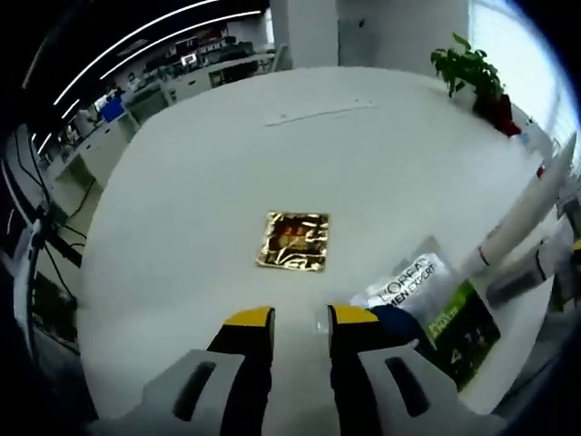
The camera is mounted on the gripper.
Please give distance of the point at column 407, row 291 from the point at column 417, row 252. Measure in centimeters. 4.4 centimeters
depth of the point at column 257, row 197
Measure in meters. 0.224 meters
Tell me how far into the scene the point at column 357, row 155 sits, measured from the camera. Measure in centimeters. 25.8 centimeters
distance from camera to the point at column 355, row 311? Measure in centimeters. 8.9 centimeters
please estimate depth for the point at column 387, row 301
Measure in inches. 5.4 inches
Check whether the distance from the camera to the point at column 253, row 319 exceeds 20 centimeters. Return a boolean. false
